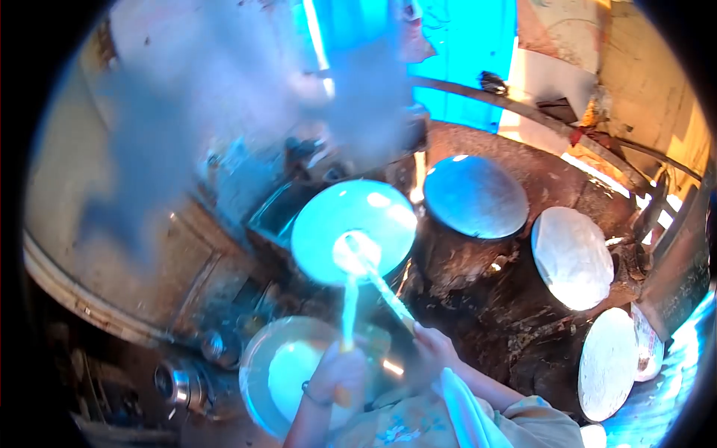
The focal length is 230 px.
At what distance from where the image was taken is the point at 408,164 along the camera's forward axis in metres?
0.94

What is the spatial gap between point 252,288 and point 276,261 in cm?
25.5

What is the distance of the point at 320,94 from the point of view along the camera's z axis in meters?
1.03

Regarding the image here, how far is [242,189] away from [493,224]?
40.57 inches

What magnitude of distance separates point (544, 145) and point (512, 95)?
0.28m

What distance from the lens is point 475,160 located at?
30.63 inches

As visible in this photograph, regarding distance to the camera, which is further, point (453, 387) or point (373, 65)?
point (373, 65)

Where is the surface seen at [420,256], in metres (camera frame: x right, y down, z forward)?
(0.215, 0.085, 1.048)

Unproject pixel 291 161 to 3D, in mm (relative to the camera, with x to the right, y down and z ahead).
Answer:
(-417, -392, 1064)

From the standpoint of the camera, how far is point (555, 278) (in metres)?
0.51

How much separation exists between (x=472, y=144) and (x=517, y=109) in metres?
0.31

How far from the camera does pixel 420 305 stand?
113.3cm

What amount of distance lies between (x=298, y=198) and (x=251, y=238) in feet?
1.08

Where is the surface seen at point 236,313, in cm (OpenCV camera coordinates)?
(-86.4, 46.9, 120.2)

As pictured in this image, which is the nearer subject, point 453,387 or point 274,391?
point 453,387

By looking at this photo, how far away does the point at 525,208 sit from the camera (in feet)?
2.13

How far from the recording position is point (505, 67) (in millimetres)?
568

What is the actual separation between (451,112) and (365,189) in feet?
1.90

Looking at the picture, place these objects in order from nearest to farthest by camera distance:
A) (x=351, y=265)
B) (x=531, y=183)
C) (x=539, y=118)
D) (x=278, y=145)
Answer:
(x=351, y=265) < (x=539, y=118) < (x=531, y=183) < (x=278, y=145)

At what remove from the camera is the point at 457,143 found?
977mm

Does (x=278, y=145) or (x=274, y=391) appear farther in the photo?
(x=278, y=145)

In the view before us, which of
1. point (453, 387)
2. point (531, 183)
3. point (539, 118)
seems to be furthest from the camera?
point (531, 183)

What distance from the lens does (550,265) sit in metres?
0.53
